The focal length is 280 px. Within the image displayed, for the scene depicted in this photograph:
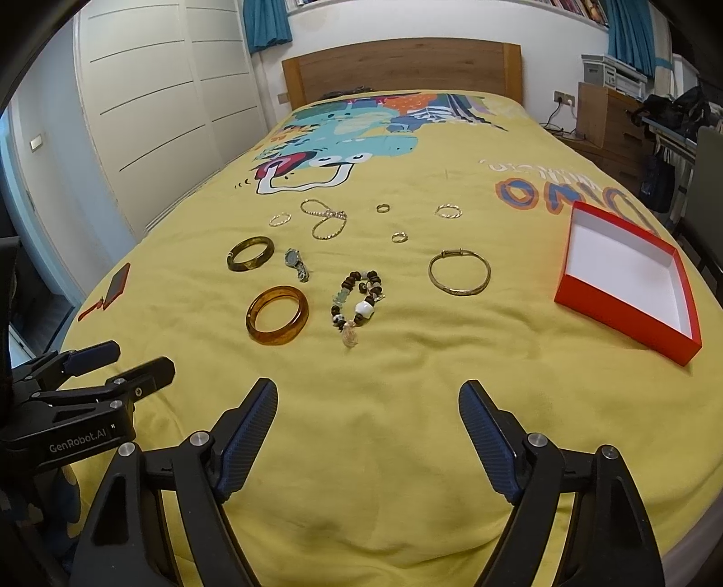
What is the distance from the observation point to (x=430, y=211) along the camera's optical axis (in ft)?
1.239

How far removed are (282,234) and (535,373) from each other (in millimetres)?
378

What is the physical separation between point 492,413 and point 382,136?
0.876m

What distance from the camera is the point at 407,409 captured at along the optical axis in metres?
0.196

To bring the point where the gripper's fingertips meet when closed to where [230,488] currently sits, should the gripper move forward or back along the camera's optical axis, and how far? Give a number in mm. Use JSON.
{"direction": "back", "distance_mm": 69}

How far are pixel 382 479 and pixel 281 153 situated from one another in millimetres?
928

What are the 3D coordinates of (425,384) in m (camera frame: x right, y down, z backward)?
(0.045, 0.059, -0.209)

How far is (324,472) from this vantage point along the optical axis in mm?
171

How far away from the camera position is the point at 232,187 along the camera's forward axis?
66.1cm

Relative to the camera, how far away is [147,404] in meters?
0.227

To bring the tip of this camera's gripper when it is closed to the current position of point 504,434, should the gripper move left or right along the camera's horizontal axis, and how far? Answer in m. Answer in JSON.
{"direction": "right", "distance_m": 0.041}

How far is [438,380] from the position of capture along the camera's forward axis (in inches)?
8.27

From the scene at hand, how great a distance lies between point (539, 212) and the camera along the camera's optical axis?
1.164 feet

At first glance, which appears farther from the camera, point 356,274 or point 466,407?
point 356,274

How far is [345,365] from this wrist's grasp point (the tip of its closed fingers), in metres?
0.106

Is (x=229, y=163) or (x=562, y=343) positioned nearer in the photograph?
(x=562, y=343)

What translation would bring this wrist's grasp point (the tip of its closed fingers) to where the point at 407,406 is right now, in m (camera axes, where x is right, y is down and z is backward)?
(0.028, 0.036, -0.069)

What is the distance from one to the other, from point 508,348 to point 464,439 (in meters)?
0.092

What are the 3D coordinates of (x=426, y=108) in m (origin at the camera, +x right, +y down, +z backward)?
(0.280, -0.960, -1.064)

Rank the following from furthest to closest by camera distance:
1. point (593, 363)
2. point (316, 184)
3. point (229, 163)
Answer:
point (229, 163)
point (316, 184)
point (593, 363)

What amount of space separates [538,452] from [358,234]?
34.1cm

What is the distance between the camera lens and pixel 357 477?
16.5 centimetres

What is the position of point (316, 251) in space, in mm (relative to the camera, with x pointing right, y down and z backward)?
(-68, -75, -356)

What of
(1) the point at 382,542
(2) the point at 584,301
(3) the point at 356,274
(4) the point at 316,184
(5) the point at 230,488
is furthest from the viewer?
(4) the point at 316,184

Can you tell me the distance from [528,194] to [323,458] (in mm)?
480

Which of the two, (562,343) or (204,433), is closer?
(204,433)

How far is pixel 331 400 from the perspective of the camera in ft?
0.695
